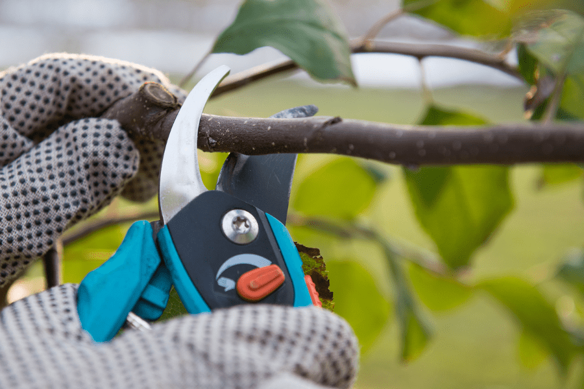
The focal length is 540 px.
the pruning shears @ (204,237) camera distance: 188 mm
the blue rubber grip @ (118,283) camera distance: 178 mm
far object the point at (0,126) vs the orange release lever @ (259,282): the point at (0,126)
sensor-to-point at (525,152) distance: 138 mm
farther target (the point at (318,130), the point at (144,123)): the point at (144,123)
